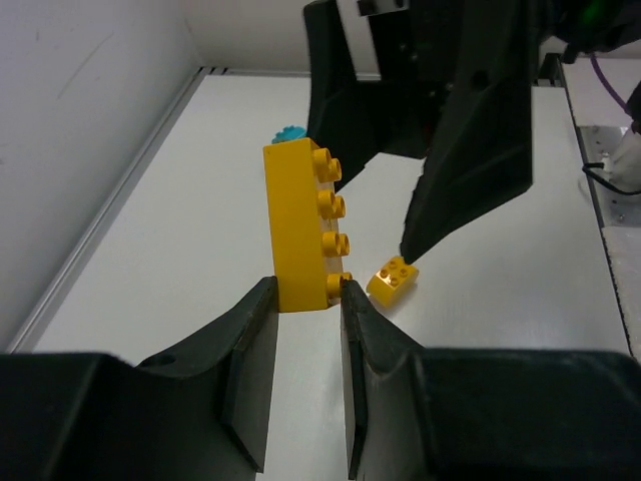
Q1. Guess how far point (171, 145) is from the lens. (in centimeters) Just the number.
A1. 69.4

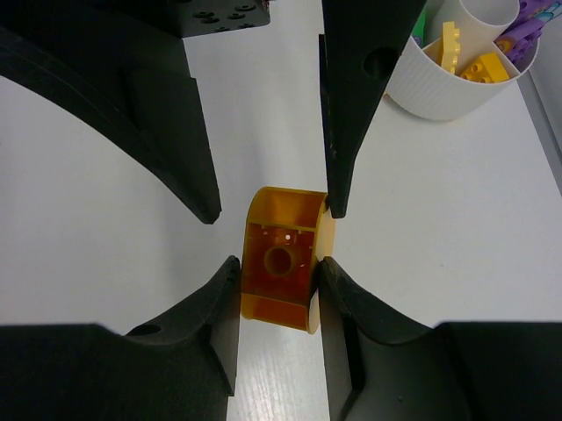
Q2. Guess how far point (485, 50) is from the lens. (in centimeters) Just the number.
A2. 33.3

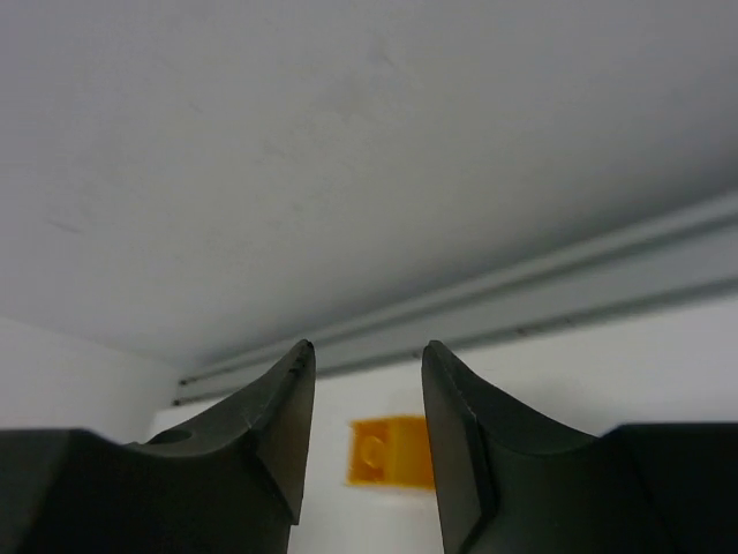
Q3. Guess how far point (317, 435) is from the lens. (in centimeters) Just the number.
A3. 32.5

